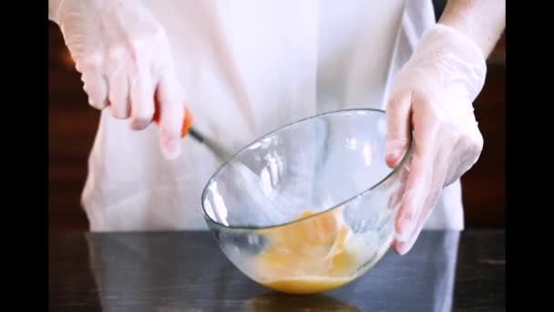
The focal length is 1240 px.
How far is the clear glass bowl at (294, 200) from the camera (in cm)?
120.0
